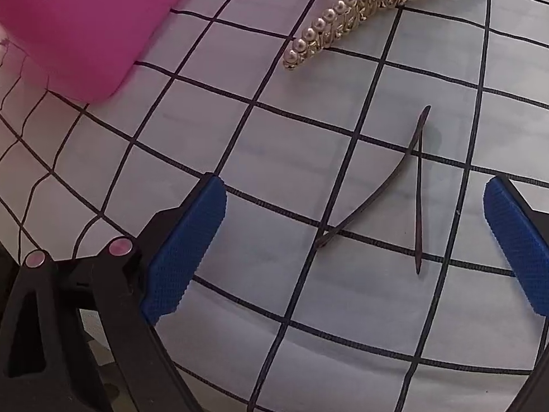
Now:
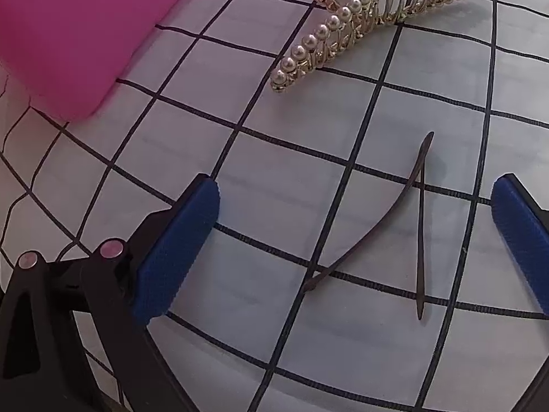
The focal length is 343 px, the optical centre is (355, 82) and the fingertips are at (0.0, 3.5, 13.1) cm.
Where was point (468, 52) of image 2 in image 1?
[463, 34]
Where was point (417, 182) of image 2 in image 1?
[415, 151]
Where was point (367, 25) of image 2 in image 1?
[370, 8]
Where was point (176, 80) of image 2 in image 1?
[193, 61]
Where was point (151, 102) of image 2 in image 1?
[169, 81]
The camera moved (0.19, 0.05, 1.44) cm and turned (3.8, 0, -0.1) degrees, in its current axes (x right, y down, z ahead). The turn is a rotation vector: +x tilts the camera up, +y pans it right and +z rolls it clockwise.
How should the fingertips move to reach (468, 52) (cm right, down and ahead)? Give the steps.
Same point in image 1: (463, 34)
Lens distortion: small
Corrected for the turn = (463, 34) rotated by (-3.8, 0, 0.1) degrees = (462, 57)
Disparity in x = 462 - 468 = -6 px, too small to triangulate
Depth by eye ~ 15.5 cm
Right of the camera ~ 5.3 cm
Down from the camera ~ -1.4 cm
Offset = (right, down, depth) - fingertips = (5.3, -1.4, 15.5) - (0.0, 3.5, 13.1) = (5.3, -4.9, 2.4) cm
Between the fingers? no
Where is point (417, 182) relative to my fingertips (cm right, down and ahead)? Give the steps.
Same point in image 1: (415, 151)
Lens distortion: small
Corrected for the turn = (415, 151) rotated by (-3.8, 0, 0.1) degrees = (416, 175)
Disparity in y = 175 - 182 = -7 px, too small to triangulate
Depth by eye ~ 11.8 cm
Right of the camera ~ 2.2 cm
Down from the camera ~ 3.6 cm
Offset = (right, down, depth) - fingertips = (2.2, 3.6, 11.8) - (0.0, 3.5, 13.1) = (2.2, 0.1, -1.3) cm
Between the fingers? maybe
